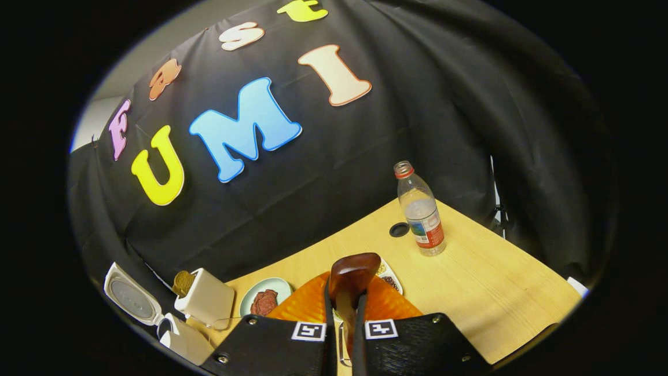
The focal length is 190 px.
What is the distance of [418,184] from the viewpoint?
0.263m

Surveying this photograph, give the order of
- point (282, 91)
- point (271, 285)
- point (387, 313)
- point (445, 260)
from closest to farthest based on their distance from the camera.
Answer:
point (387, 313) → point (445, 260) → point (271, 285) → point (282, 91)

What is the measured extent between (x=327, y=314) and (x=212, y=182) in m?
0.694

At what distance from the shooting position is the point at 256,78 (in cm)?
51.9

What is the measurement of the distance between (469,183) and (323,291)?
69.3 centimetres

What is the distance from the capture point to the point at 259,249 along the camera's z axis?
68.3 cm

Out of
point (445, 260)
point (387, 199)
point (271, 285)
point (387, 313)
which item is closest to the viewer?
point (387, 313)

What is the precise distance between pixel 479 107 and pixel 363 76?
0.409 meters

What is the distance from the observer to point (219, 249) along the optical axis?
25.56 inches

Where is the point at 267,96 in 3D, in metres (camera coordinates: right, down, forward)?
(-0.234, -0.359, 0.547)

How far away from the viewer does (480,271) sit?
0.680 feet

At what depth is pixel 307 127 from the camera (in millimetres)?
587

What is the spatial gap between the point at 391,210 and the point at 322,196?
0.813 feet

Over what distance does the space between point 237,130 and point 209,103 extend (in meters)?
0.189

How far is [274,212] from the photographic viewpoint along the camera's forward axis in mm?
651

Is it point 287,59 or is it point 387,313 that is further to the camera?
point 287,59

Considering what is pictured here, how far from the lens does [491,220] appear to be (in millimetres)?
605

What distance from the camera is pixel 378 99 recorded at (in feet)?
1.825

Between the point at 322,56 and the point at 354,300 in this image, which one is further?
the point at 322,56

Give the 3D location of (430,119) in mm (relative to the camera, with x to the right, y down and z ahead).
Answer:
(324, -270, 537)

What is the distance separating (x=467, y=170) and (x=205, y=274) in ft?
3.253

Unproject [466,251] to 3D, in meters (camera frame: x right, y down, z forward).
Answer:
(0.243, 0.131, 0.261)

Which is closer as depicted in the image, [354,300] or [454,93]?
[354,300]
